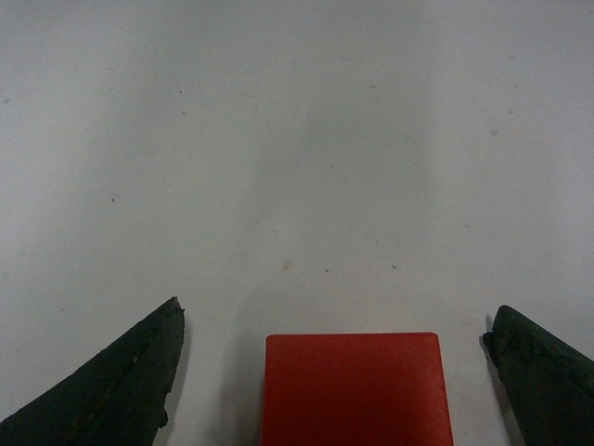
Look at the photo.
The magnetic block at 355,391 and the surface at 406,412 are 1.1 centimetres apart.
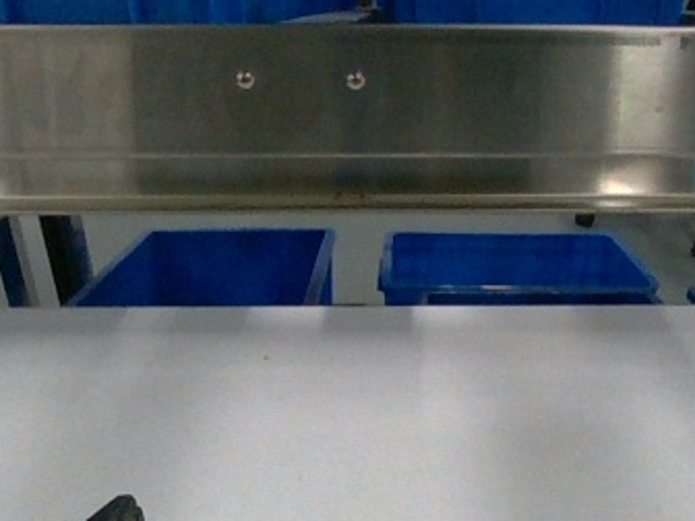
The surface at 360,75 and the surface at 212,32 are 7.6 centimetres apart.
